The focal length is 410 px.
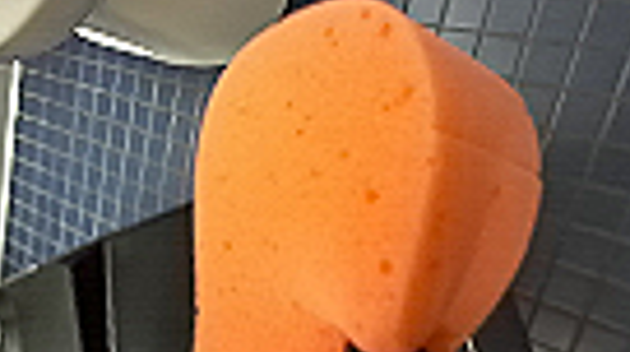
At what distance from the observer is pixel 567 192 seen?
48.9 cm

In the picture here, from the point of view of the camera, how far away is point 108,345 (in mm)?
485

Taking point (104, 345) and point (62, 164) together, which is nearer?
point (104, 345)

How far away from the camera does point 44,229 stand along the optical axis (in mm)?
911

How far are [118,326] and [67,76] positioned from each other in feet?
1.959

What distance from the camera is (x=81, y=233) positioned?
0.861m

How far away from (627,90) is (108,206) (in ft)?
2.836

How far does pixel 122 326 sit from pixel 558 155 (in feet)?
1.842

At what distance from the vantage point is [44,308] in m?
0.494

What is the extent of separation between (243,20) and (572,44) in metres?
0.401

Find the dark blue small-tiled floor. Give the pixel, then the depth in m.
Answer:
(627, 127), 0.457 m

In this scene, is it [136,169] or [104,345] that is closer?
[104,345]

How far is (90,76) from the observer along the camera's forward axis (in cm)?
80.6

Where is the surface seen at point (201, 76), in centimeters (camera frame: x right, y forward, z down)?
(-19.4, 68.8, -17.1)

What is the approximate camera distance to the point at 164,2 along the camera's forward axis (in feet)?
1.417

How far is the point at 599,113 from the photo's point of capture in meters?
0.465

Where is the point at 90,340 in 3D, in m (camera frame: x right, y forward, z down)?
(-0.264, 0.469, 0.193)
